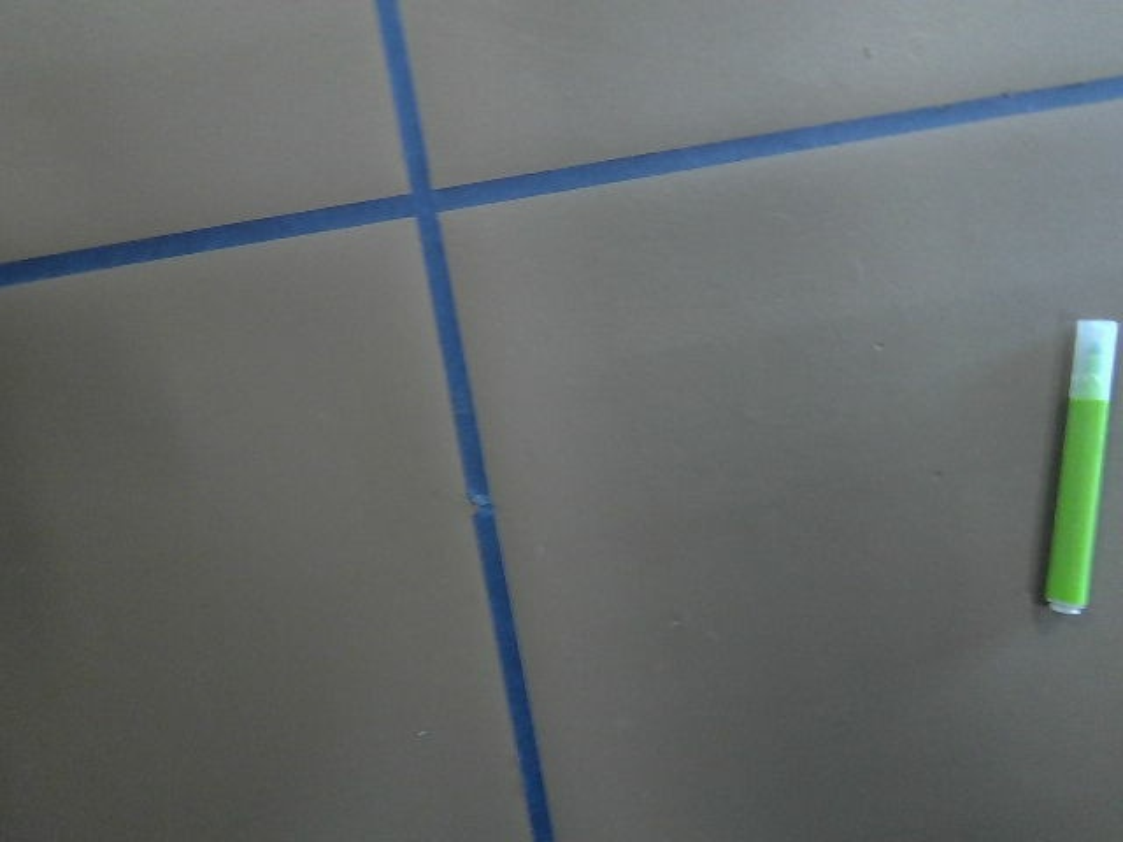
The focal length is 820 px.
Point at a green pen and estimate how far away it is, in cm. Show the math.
Position in the image: (1078, 465)
Opposite edges: (1064, 612), (1098, 321)
Size in the image = sqrt((1098 - 1064)**2 + (612 - 321)**2) = 293 px
Real size ~ 13.5 cm
Distance from the camera = focal length * real size / size in the image = 820 * 13.5 / 293 = 37.8 cm
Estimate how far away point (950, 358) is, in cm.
37.2
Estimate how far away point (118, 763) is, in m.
0.362
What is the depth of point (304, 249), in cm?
35.6
